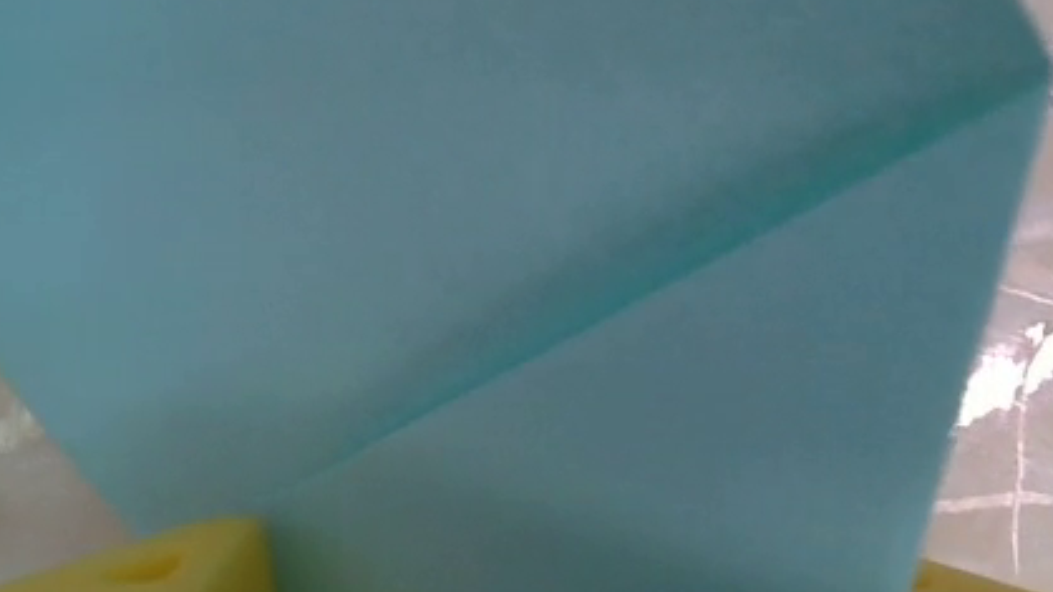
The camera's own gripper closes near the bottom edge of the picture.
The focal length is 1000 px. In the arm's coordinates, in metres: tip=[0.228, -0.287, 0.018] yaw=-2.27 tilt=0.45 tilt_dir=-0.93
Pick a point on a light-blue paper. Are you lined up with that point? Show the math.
Light-blue paper: pixel (414, 49)
Going straight down, the gripper lands at: (516, 571)
Offset right in the image ≈ -0.010 m
Offset up in the image ≈ 0.049 m
Image right, in the arm's axes = (cos(yaw), sin(yaw)) = (cos(-2.27), sin(-2.27)) = (-0.644, -0.765)
Image up, in the arm's axes = (-sin(yaw), cos(yaw)) = (0.765, -0.644)
Move = offset right * image right + offset up * image up = -0.010 * (-0.644, -0.765) + 0.049 * (0.765, -0.644) = (0.044, -0.024) m
New position = tip + move = (0.228, -0.287) + (0.044, -0.024) = (0.272, -0.311) m
Distance to move = sqrt(0.044^2 + (-0.024)^2) = 0.050 m
Lined up (within 0.02 m)? 0.050 >= 0.02, so no
